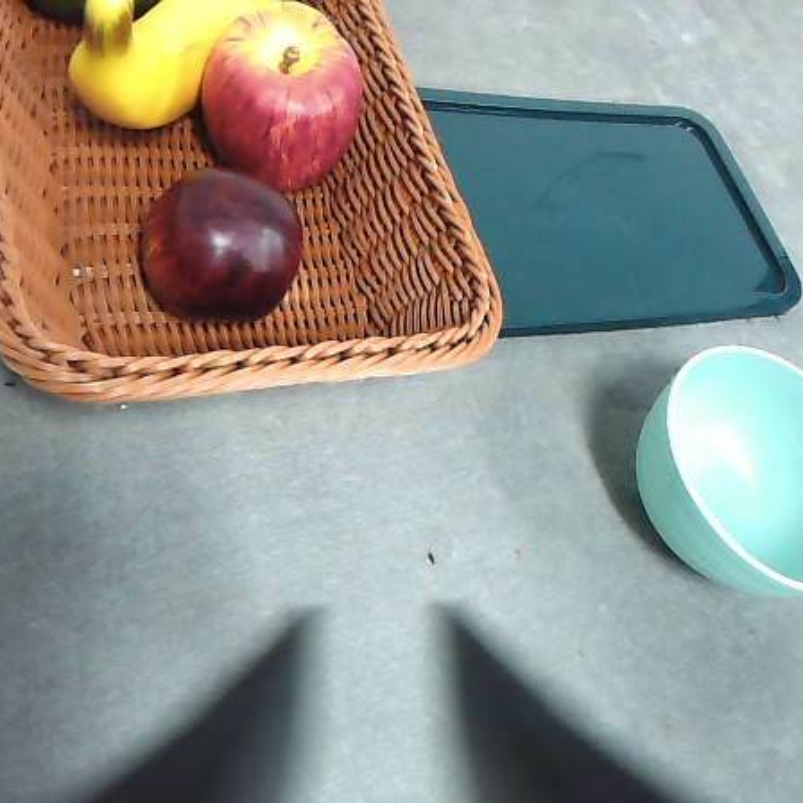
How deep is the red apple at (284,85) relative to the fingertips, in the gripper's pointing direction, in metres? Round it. approximately 0.26 m
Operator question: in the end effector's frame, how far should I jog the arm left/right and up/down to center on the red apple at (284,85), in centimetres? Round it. left 4 cm, up 9 cm
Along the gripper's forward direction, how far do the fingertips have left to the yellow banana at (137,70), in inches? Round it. approximately 10 in
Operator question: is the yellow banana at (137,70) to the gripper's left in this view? yes
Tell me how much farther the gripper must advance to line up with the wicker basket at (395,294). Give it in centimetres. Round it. approximately 27 cm
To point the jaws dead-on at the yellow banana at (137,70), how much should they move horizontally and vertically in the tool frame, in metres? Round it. left 0.10 m, up 0.09 m
